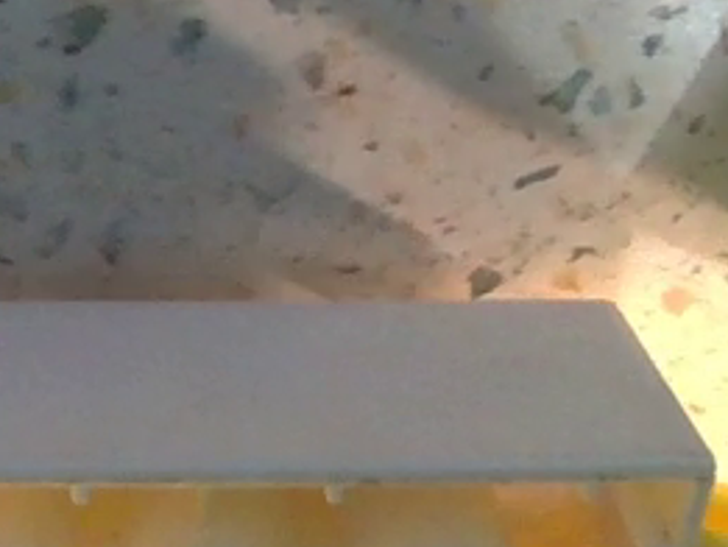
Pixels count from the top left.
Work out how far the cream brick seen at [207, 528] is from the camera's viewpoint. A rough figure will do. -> approx. 8 cm
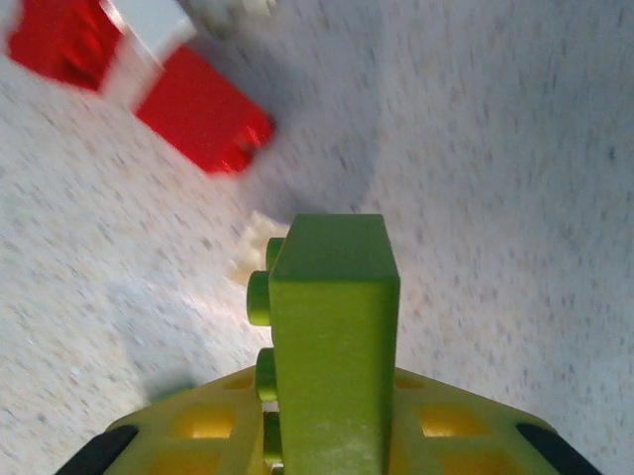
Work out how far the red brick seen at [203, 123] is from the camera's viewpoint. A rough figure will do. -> approx. 14 cm
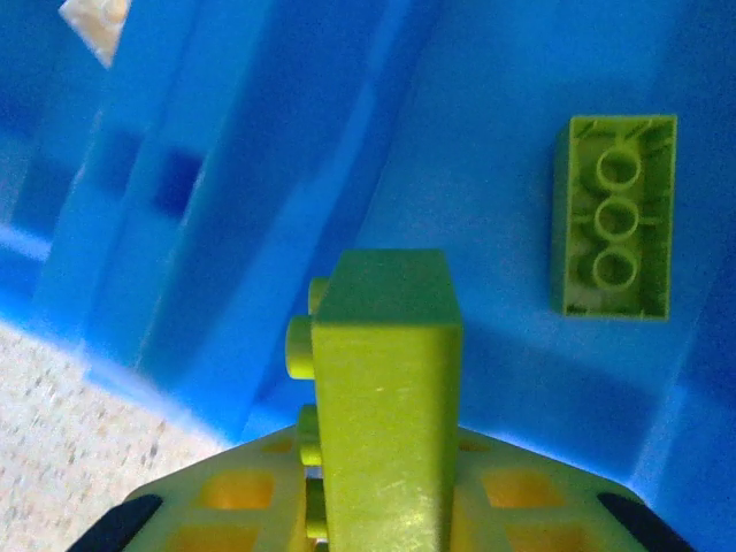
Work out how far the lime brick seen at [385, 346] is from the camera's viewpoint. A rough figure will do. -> approx. 6 cm
